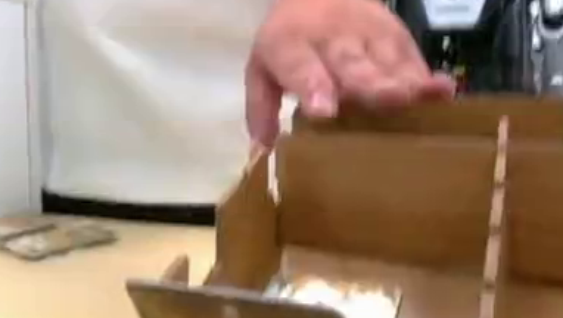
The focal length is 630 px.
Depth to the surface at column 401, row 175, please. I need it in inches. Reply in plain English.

Around 10.1 inches.

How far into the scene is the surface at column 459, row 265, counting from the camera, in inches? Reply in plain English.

Depth: 10.2 inches.

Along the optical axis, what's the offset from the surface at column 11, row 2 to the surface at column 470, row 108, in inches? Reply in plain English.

Something like -12.1 inches.

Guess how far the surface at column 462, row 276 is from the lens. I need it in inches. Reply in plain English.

About 10.1 inches from the camera.

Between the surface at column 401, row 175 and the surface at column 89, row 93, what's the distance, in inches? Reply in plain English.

Best guess: 18.7 inches.

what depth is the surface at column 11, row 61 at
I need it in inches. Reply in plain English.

Its depth is about 23.2 inches.

